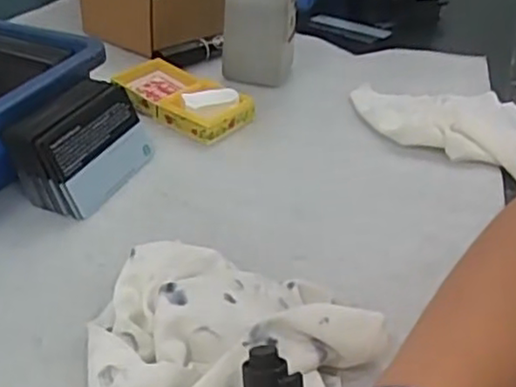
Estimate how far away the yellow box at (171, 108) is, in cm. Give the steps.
Opposite edges: (117, 73), (243, 126)
Actual span ≈ 10.7 cm
Apparent span = √((243 − 117)² + (126 − 73)²) = 137 px
Focal length ≈ 670 px
Distance = focal length × actual span ÷ apparent span = 670 × 10.7 ÷ 137 = 52.3 cm
